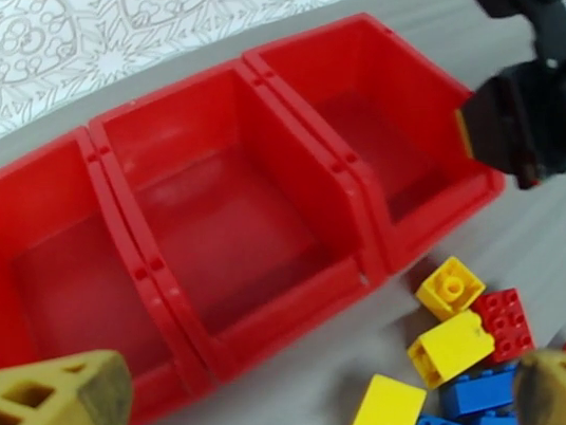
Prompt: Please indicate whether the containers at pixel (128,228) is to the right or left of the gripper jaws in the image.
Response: left

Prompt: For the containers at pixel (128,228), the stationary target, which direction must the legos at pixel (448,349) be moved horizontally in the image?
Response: left

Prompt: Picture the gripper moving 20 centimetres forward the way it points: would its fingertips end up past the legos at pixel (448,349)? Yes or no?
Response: yes

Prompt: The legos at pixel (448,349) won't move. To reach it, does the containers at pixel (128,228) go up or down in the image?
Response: down

